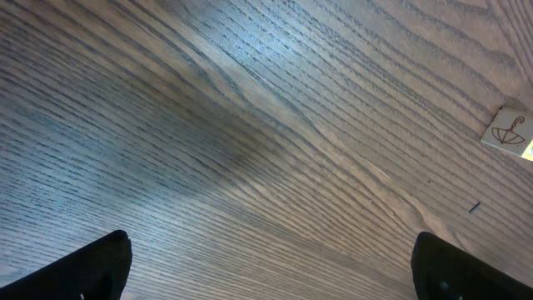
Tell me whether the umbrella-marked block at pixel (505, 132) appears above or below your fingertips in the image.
Above.

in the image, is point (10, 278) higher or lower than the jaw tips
Lower.

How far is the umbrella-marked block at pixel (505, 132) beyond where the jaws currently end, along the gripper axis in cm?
Approx. 11.6 cm.

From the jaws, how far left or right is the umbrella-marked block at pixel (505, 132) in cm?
18.0 cm to the right.

